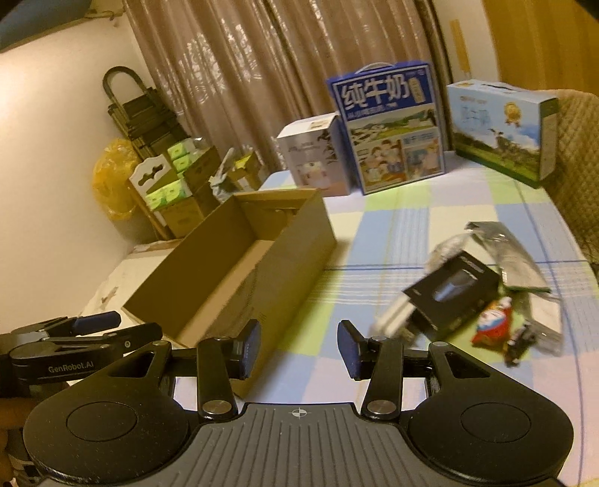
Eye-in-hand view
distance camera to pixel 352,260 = 0.494 m
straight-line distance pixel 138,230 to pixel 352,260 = 1.594 m
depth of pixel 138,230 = 1.591 m
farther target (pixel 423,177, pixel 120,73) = pixel 120,73
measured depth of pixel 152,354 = 0.078 m
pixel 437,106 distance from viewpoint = 0.493 m
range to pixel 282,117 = 1.582 m
